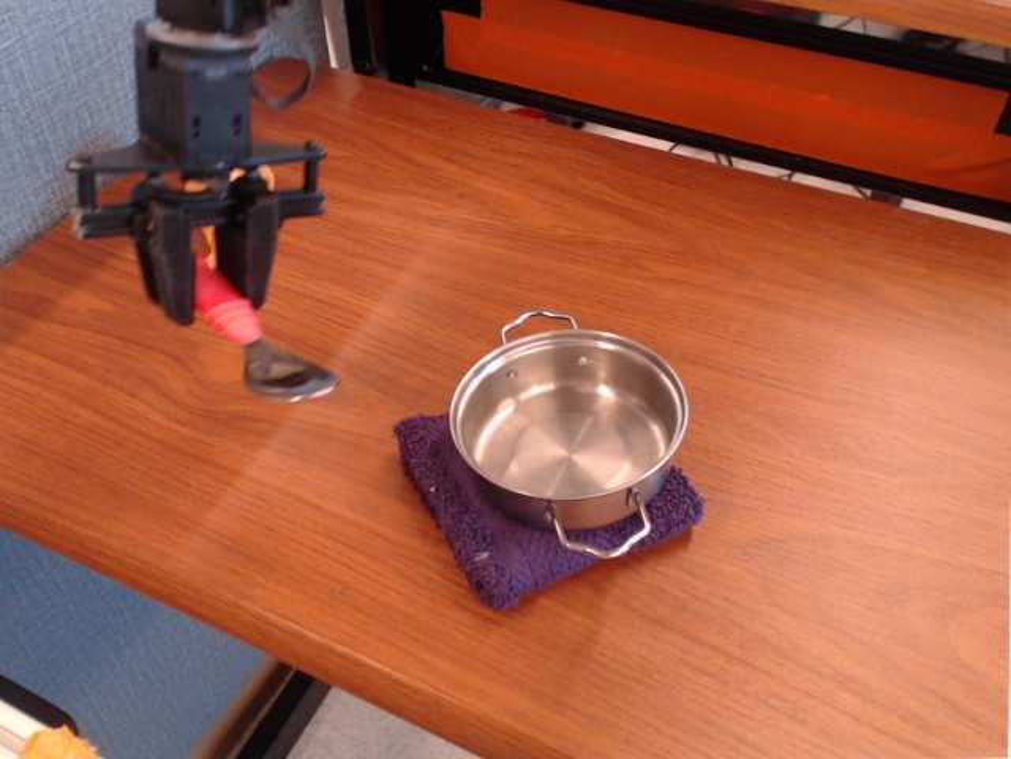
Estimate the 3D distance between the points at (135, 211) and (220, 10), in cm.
8.1
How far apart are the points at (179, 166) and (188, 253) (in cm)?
3.3
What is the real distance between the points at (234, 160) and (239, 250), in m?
0.04
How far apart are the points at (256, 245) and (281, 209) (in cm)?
1.8
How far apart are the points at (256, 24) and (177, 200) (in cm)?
7.4
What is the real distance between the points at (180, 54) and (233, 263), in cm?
9.4
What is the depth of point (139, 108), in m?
0.38
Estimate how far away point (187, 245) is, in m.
0.37
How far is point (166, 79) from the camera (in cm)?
35.3
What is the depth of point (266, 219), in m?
0.39
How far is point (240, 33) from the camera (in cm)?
35.4
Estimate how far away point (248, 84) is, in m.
0.36
